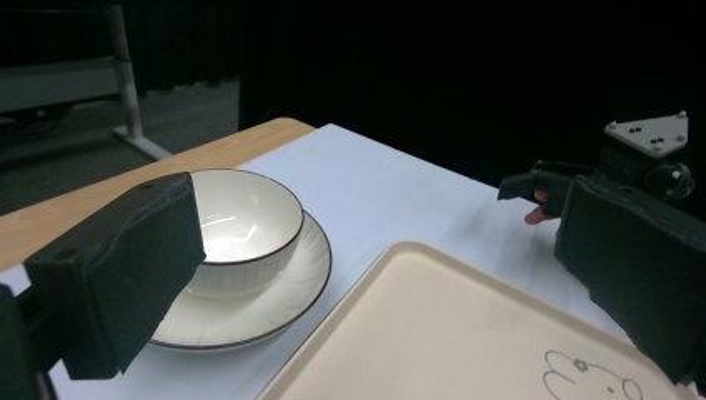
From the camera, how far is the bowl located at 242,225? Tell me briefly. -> Close to 32.2 cm.
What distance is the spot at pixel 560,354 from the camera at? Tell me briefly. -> Close to 30.0 cm.
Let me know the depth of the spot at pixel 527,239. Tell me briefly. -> About 43.8 cm from the camera.
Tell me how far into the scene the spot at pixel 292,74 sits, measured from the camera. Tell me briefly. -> Close to 108.4 cm.
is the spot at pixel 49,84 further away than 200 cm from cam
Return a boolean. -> False
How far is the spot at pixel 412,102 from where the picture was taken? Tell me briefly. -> That's 87.4 cm.
